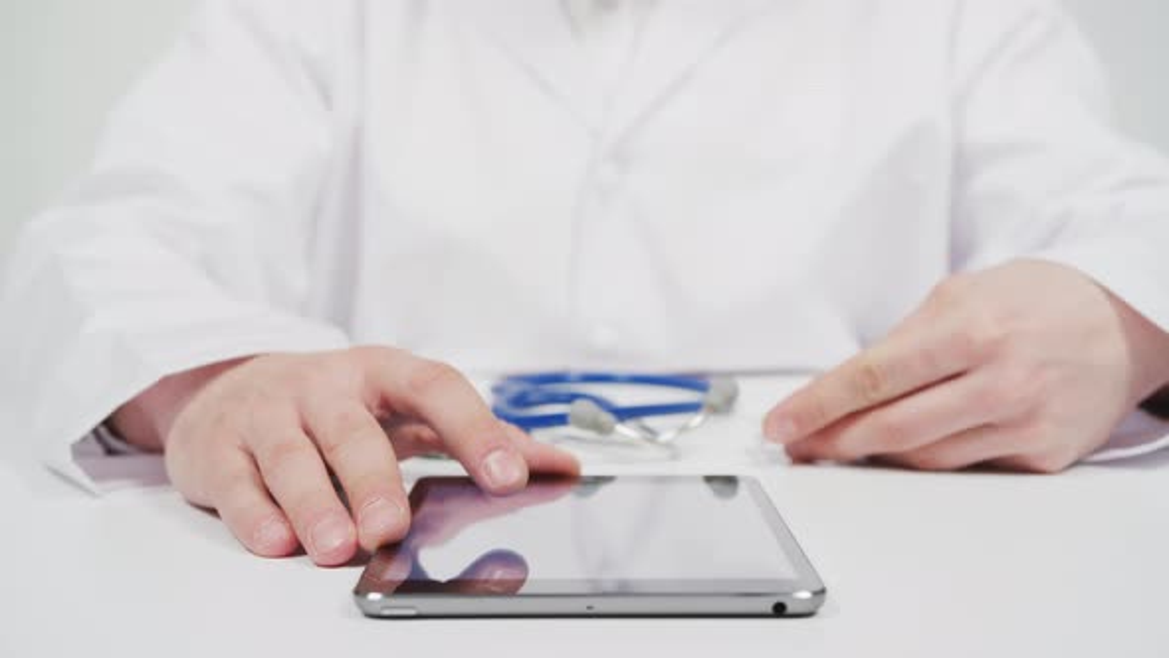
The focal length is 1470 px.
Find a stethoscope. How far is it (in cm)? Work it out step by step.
Pixel: (603, 411)
Endpoints: (494, 403), (734, 405)
Size in pixels = √((734 − 494)² + (405 − 403)²) = 240 px
Physical size ≈ 10.7 cm
Depth = focal length × physical size ÷ size in pixels = 1470 × 10.7 ÷ 240 = 65.5 cm
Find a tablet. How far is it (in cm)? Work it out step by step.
Pixel: (593, 551)
Endpoints: (371, 559), (799, 551)
Size in pixels = √((799 − 371)² + (559 − 551)²) = 428 px
Physical size ≈ 13.3 cm
Depth = focal length × physical size ÷ size in pixels = 1470 × 13.3 ÷ 428 = 45.7 cm
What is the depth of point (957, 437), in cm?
57.5
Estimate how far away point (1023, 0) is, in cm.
85.8
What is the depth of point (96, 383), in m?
0.596
